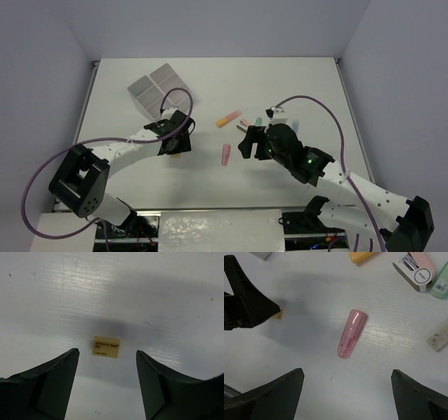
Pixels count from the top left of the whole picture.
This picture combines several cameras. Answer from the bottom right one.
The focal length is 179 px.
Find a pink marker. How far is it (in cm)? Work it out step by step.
Location: (351, 334)
Opposite edges: (340, 357), (360, 310)
Apparent span = sqrt((360 - 340)^2 + (357 - 310)^2) = 51 px
Actual span: about 8.5 cm
Depth = focal length * actual span / apparent span = 179 * 8.5 / 51 = 29.8 cm
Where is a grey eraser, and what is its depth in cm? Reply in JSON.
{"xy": [447, 331], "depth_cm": 23.9}
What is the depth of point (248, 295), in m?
0.264
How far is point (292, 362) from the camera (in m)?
0.359
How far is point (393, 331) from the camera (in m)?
0.279
